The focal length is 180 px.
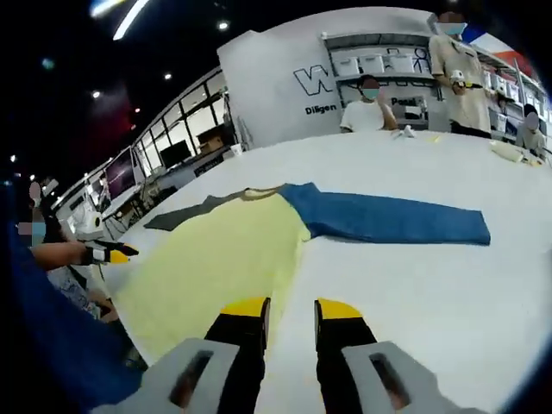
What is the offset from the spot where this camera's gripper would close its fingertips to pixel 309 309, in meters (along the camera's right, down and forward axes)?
(0.012, 0.039, 0.034)

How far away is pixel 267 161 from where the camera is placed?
0.641 m

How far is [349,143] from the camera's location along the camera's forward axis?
0.554m

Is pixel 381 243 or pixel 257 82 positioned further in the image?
pixel 257 82

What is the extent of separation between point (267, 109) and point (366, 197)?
2.670 meters

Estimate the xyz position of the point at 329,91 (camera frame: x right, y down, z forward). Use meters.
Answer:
(0.597, -1.687, 2.056)

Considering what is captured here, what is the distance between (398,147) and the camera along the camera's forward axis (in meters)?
0.427

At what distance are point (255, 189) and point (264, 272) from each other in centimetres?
27.4

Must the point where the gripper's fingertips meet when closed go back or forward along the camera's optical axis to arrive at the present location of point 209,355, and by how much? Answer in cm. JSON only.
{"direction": "back", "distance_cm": 7.7}

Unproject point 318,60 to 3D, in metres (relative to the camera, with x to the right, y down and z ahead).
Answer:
(0.449, -2.090, 1.801)

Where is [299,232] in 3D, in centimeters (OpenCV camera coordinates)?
(2.0, 2.6, 26.0)

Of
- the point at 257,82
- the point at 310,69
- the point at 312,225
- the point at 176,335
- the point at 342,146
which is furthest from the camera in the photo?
the point at 257,82

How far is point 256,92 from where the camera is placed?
7.547 ft

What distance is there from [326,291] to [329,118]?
2.635m

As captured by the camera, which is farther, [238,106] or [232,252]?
[238,106]

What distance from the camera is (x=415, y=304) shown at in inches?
4.79

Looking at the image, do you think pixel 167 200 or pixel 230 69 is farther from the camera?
pixel 230 69

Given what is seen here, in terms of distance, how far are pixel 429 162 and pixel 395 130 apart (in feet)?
1.161

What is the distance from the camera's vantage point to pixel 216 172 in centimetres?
78.4

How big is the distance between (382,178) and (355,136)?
382 millimetres

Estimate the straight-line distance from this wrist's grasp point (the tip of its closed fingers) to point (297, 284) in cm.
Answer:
6.6

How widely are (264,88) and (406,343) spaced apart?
115.94 inches

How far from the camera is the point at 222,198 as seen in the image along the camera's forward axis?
47.2cm

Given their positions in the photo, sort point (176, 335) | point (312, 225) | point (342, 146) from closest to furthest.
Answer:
1. point (176, 335)
2. point (312, 225)
3. point (342, 146)

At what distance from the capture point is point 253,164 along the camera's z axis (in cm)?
68.1

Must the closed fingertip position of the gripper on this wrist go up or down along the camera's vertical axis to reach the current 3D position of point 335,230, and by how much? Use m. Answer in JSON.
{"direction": "up", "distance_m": 0.033}

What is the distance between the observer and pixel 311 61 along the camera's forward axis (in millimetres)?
1830
